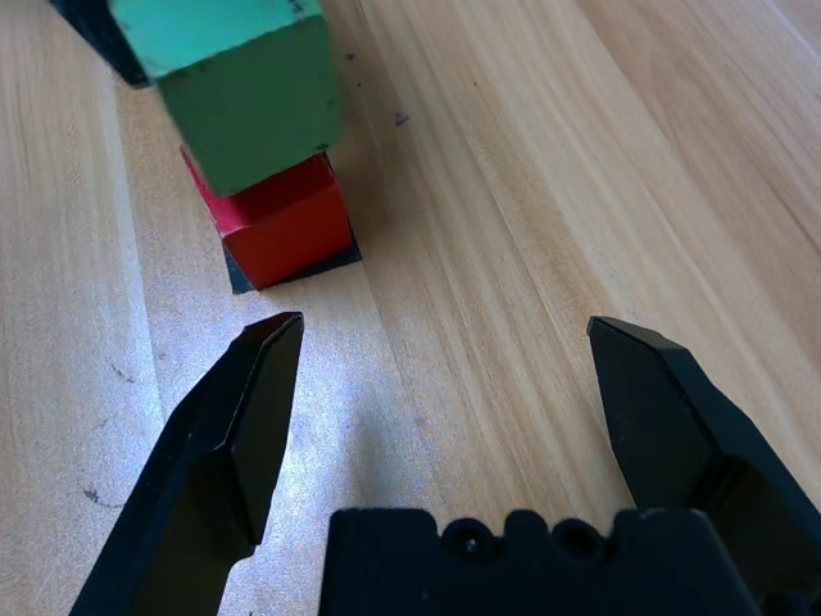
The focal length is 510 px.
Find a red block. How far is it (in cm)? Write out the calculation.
Position in the image: (282, 223)
Edge pixels: (214, 225), (335, 178)
Size in pixels = sqrt((335 - 214)^2 + (225 - 178)^2) = 130 px
Physical size: about 3.8 cm
Distance from the camera = focal length * physical size / size in pixels = 510 * 3.8 / 130 = 14.9 cm
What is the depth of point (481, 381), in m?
0.17
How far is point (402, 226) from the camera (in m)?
0.20
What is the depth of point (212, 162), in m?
0.12
